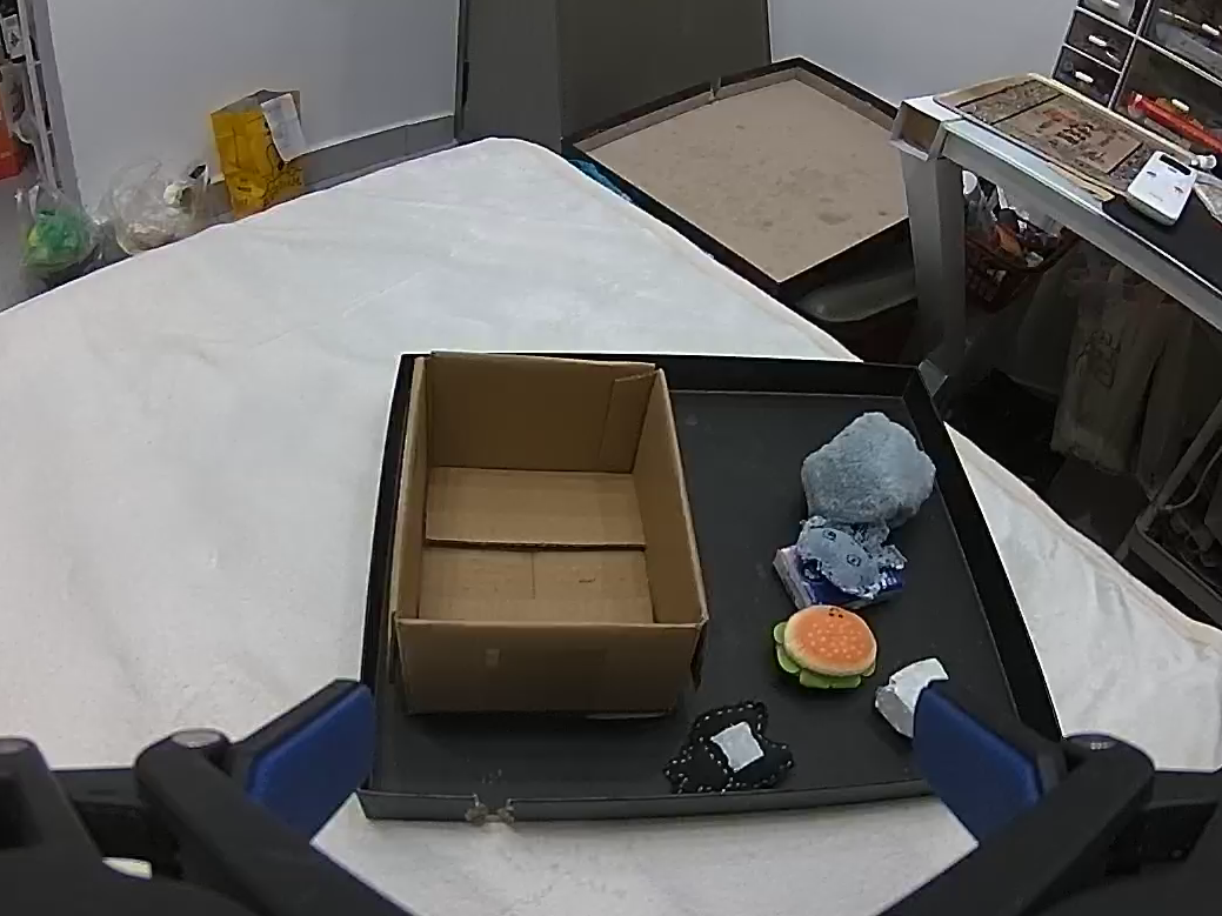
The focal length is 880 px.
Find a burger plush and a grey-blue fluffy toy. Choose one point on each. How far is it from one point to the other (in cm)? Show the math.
Burger plush: at (830, 649), depth ≈ 50.0 cm
Grey-blue fluffy toy: at (869, 479), depth ≈ 54.9 cm
Gap across the image ≈ 10.6 cm
Depth gap = 54.9 − 50.0 = 4.9 cm
Distance = √(gap across the image² + depth gap²) = √(10.6² + 4.9²) = 11.7 cm
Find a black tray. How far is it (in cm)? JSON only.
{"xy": [752, 421], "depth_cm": 66.7}
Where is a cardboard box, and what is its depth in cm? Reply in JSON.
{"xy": [549, 575], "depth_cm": 53.3}
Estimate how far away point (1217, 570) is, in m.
0.883
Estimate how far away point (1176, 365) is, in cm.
81.2
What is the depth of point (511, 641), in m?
0.404
